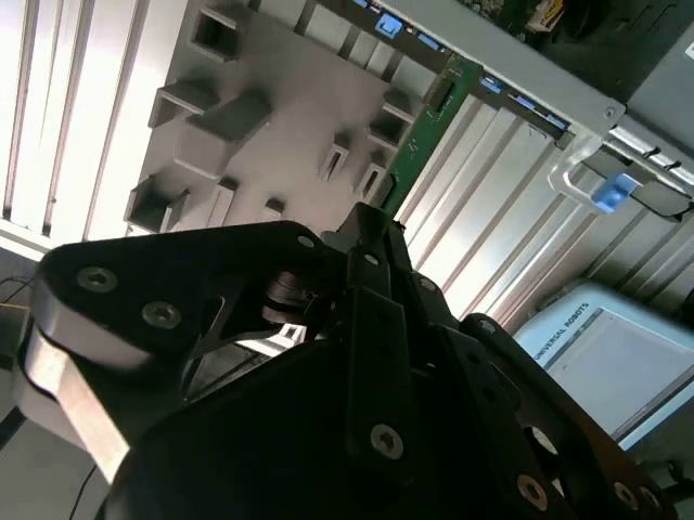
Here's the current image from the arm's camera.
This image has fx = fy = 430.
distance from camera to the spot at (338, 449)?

Approximately 6.9 centimetres

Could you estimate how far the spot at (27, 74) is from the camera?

Approximately 36.7 centimetres

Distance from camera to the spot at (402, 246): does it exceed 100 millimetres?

Yes

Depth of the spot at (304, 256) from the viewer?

Approximately 11.3 centimetres

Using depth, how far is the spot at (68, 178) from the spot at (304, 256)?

Approximately 40.2 centimetres

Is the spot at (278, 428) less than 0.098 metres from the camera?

Yes

